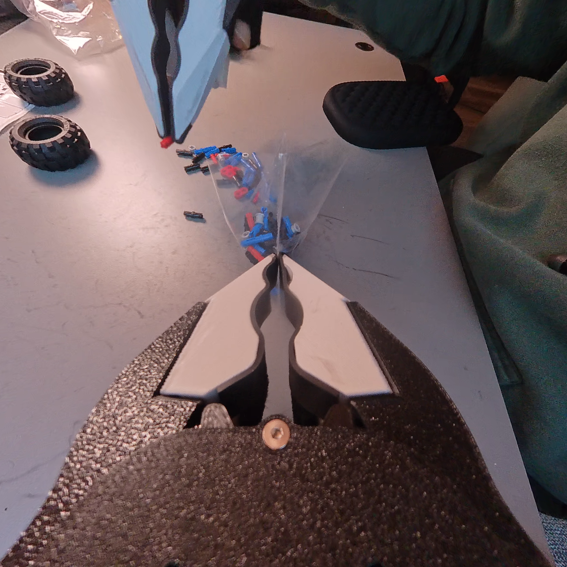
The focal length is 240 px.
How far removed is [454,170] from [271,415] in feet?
1.162

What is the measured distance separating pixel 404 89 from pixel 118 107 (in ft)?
1.216

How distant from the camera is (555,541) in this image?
0.165 m

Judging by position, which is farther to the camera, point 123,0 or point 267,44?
point 267,44

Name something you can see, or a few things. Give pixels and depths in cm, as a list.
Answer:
- grey table (91, 275): 18.0 cm

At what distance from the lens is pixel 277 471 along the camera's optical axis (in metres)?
0.047

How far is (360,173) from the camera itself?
0.891 feet

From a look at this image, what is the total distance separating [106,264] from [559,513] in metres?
0.432

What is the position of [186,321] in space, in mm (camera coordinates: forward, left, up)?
(87, 35, -14)

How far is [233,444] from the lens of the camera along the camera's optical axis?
5.0 centimetres

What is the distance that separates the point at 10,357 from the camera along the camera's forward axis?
0.489 feet

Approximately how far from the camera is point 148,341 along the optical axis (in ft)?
0.534

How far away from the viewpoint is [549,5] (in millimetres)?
221

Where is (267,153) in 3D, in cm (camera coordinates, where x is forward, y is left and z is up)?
(26.9, 1.8, 14.6)

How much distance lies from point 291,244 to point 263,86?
0.979 ft

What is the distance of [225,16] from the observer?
0.422 feet

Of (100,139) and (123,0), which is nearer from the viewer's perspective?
(123,0)

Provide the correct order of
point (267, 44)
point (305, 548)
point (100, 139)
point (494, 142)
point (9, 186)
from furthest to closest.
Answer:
point (494, 142), point (267, 44), point (100, 139), point (9, 186), point (305, 548)
